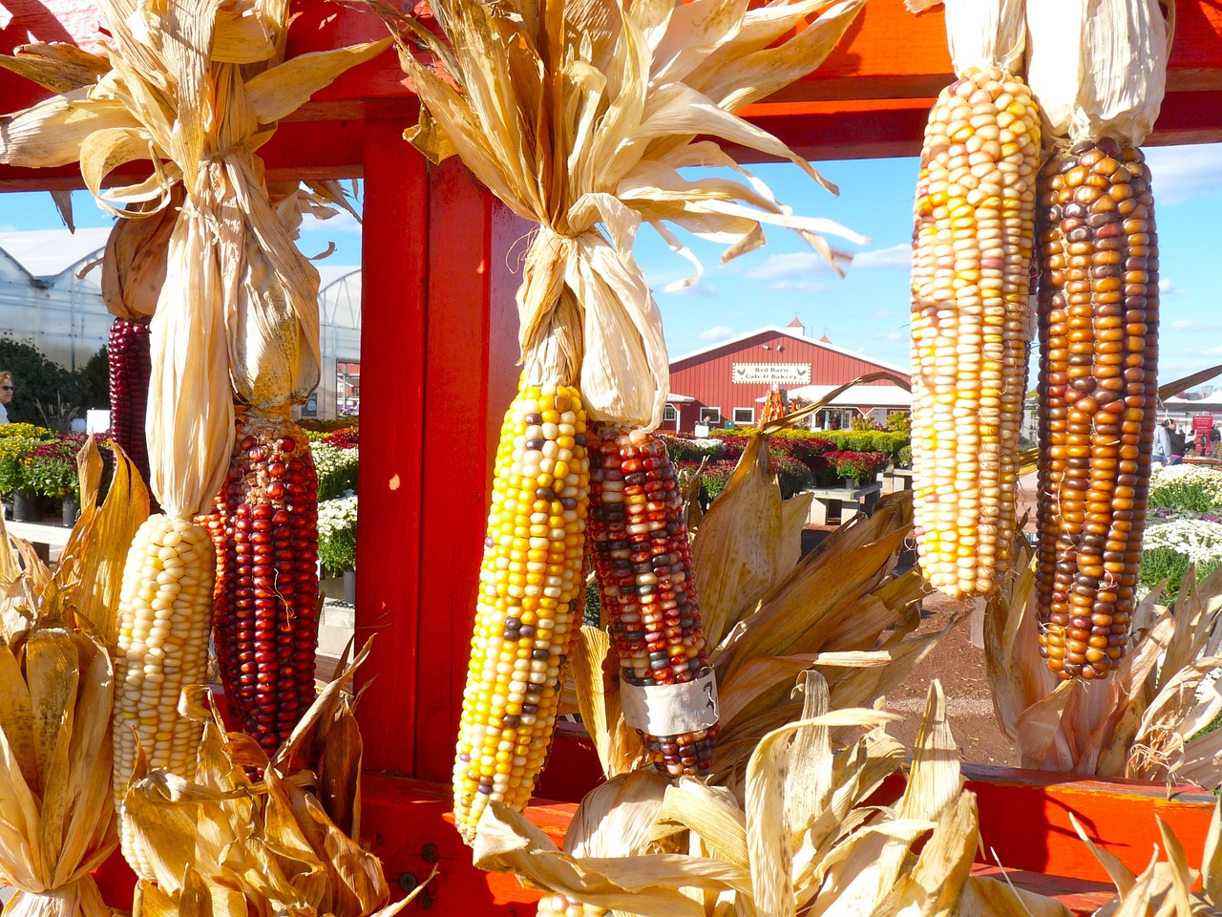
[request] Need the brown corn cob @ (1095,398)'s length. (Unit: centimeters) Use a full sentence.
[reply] In the real world, the longest dimension of the brown corn cob @ (1095,398) is about 19.9cm.
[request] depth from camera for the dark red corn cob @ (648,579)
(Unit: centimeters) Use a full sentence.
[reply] From the viewpoint of this photo, the dark red corn cob @ (648,579) is 41.8cm away.
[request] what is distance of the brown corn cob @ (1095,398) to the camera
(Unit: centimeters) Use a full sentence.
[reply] The range from the camera to the brown corn cob @ (1095,398) is 38.6cm.
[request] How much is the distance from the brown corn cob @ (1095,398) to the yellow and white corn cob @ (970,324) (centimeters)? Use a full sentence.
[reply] The brown corn cob @ (1095,398) and the yellow and white corn cob @ (970,324) sit about 5.3cm from each other.
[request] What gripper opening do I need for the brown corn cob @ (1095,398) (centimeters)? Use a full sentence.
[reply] The width across the brown corn cob @ (1095,398) works out to 4.2cm.
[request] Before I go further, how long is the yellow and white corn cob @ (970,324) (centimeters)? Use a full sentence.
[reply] The actual length of the yellow and white corn cob @ (970,324) is close to 19.5cm.
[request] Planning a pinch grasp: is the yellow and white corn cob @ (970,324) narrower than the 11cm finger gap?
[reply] yes
